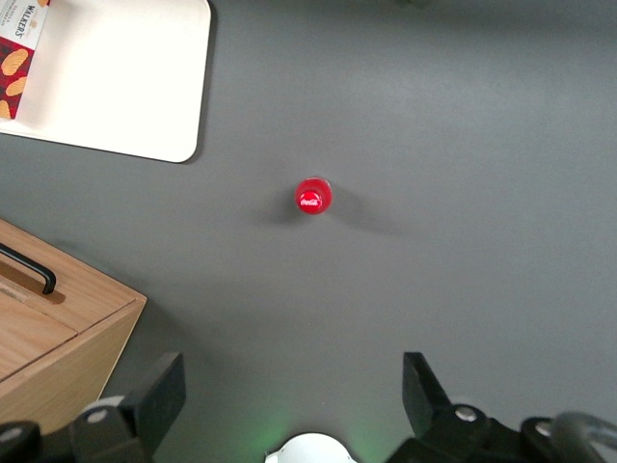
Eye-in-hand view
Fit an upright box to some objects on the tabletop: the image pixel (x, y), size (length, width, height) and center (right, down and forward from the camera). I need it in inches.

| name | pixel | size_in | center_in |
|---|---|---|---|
| red Coca-Cola bottle | [313, 196] | [1.9, 1.7, 6.1] | [0.3, -2.2, 21.7] |

